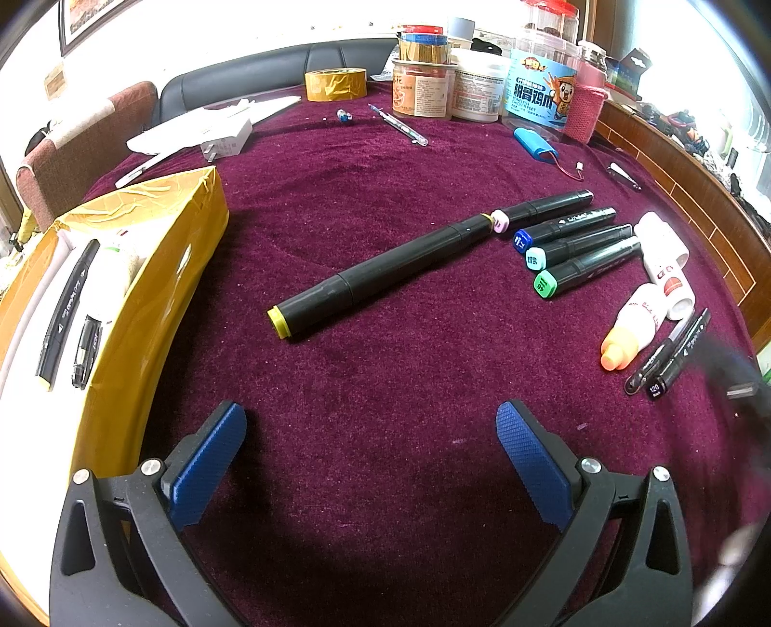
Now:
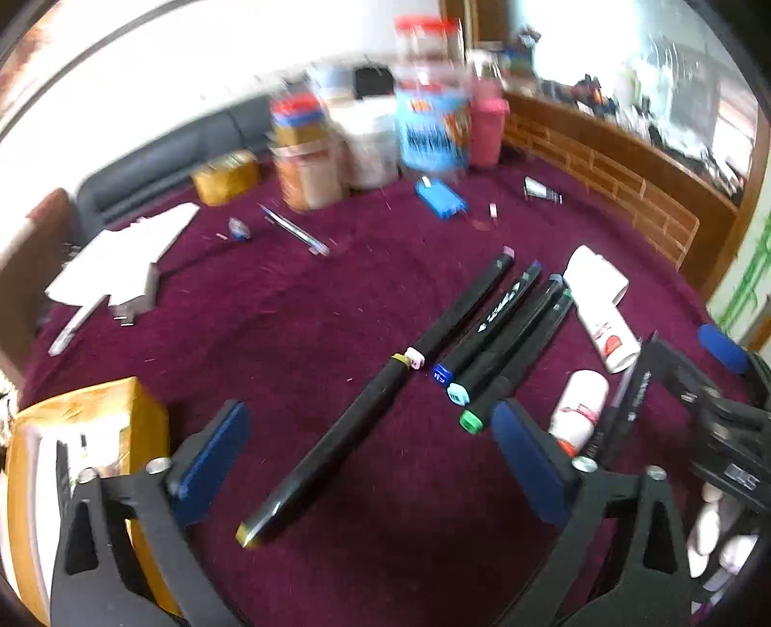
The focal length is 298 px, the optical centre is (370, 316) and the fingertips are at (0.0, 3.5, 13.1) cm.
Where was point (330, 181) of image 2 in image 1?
[440, 98]
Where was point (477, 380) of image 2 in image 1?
[555, 255]
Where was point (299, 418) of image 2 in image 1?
[374, 238]
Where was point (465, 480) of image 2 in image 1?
[531, 334]
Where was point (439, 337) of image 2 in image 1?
[525, 213]
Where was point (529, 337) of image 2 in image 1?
[602, 248]
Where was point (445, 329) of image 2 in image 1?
[530, 210]
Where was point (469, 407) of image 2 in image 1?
[545, 270]
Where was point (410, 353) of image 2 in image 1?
[496, 214]
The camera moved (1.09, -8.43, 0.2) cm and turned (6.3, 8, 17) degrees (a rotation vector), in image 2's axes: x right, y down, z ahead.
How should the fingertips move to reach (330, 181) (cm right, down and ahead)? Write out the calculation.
Match in image 1: (440, 98)
Lens distortion: too large to triangulate
Depth ≈ 31.5 cm
Right of the camera ≈ -4.6 cm
Down from the camera ≈ -15.6 cm
Offset = (right, down, depth) − fingertips = (-4.6, -15.6, 31.5) − (0.0, 3.5, 13.1) = (-4.6, -19.1, 18.4) cm
Between the fingers? no
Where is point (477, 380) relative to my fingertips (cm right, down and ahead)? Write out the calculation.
Match in image 1: (555, 255)
Lens distortion: too large to triangulate
Depth ≈ 16.3 cm
Right of the camera ≈ 6.3 cm
Down from the camera ≈ 3.7 cm
Offset = (right, down, depth) − fingertips = (6.3, 3.7, 16.3) − (0.0, 3.5, 13.1) = (6.3, 0.2, 3.2) cm
Between the fingers? no
